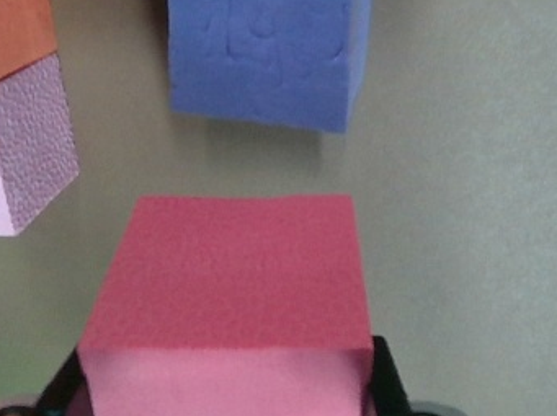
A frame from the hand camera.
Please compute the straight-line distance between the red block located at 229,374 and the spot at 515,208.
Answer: 17.0 cm.
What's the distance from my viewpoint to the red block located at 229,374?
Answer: 13.1 cm.
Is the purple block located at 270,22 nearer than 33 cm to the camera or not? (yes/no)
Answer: Yes.
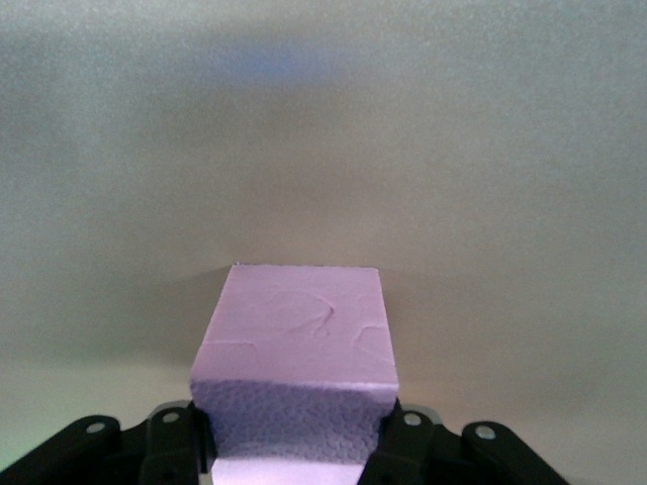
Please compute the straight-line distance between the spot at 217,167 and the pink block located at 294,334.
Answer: 6.5 cm.
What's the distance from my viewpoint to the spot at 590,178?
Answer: 13.8 cm.
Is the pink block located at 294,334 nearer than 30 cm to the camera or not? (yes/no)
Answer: Yes.
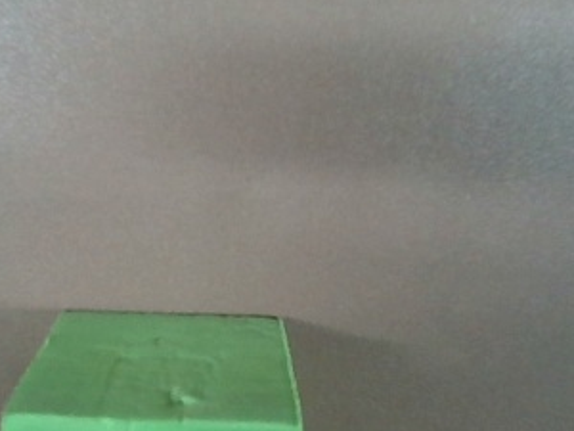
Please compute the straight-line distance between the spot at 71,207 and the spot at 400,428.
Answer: 10.9 cm.
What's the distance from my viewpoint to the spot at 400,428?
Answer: 21.0 cm.
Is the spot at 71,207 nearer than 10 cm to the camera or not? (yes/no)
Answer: No.
